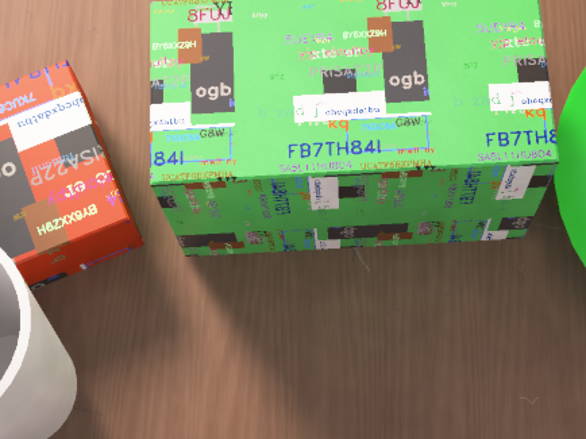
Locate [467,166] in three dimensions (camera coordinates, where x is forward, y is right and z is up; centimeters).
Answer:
(34.3, 5.5, 1.7)

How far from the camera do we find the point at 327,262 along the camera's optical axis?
16.33 inches

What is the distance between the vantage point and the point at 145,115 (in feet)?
1.44

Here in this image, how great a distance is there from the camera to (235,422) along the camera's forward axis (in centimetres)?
39.6

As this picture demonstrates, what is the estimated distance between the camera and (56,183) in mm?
398

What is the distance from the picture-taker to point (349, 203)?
369 mm

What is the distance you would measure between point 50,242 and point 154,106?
7.1cm

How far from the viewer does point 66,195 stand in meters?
0.40

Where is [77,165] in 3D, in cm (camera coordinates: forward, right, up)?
(40.0, -7.9, 2.0)

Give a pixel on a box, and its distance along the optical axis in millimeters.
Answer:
[4, 176], 400 millimeters

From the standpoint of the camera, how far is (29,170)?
400mm

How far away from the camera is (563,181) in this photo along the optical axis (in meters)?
0.40
